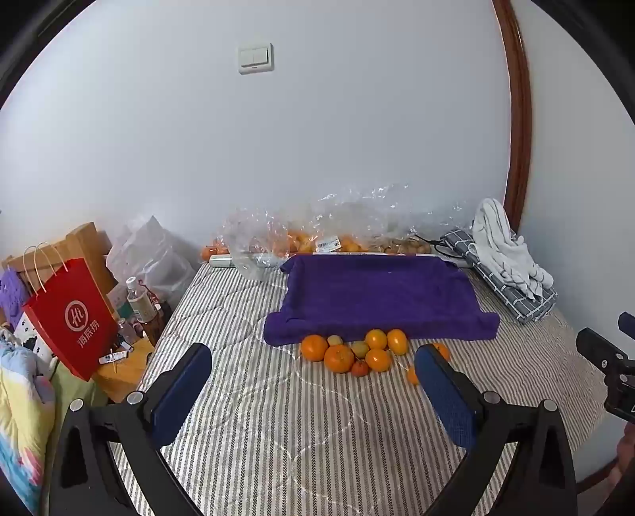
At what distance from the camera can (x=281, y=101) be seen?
0.483 meters

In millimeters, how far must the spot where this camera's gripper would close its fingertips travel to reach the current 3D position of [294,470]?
193

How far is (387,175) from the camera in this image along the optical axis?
58.8cm

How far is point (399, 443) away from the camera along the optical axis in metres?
0.223

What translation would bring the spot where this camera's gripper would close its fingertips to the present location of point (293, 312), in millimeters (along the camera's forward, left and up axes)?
(243, 32, -23)

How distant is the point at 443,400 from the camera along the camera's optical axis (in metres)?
0.077

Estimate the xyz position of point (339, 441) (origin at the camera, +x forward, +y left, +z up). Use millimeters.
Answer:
(234, -29, -192)

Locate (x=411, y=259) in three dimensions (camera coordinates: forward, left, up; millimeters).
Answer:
(513, -216, 35)

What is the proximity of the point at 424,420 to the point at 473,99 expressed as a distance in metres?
0.788

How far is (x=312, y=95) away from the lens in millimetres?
477

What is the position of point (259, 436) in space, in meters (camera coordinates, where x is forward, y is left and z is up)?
(0.237, 0.065, -0.191)

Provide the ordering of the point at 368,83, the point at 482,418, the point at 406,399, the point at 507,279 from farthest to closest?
the point at 368,83, the point at 507,279, the point at 406,399, the point at 482,418

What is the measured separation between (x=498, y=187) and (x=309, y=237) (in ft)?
2.131

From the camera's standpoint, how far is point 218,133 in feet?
1.690

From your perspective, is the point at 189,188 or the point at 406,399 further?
the point at 189,188

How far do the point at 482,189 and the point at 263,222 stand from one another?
66.9cm

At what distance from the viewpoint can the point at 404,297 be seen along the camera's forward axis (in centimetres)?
44.6

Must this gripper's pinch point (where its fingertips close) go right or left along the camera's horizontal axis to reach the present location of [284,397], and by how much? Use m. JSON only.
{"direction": "left", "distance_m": 0.038}

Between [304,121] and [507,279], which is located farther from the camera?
[304,121]

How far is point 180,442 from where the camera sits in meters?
0.215

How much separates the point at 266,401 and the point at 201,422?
91 millimetres

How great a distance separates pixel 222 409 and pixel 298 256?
13.47 inches

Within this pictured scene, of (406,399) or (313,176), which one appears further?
(313,176)

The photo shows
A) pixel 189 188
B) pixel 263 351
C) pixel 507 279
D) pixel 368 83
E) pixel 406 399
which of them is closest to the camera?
pixel 406 399

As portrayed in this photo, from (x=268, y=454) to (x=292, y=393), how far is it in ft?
0.302

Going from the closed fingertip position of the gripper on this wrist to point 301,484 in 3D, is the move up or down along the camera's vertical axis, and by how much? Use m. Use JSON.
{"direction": "down", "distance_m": 0.187}

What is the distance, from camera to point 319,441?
9.22 inches
